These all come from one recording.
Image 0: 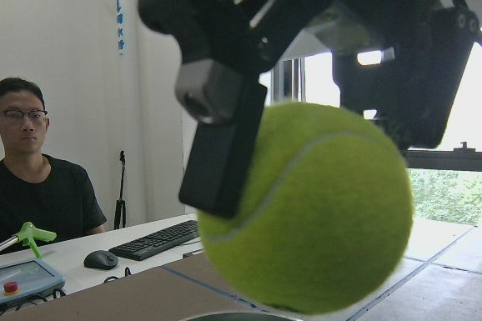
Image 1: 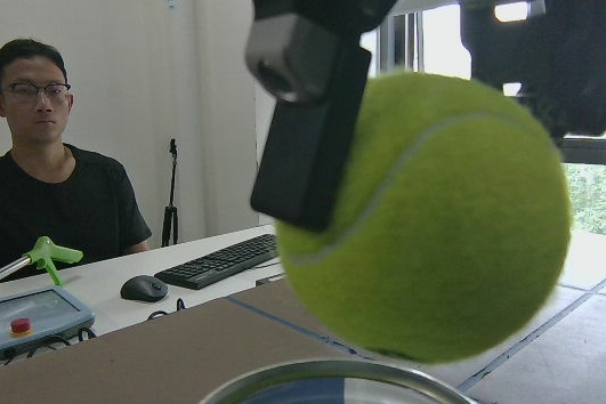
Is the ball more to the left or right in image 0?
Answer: right
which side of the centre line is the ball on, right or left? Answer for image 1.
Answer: right
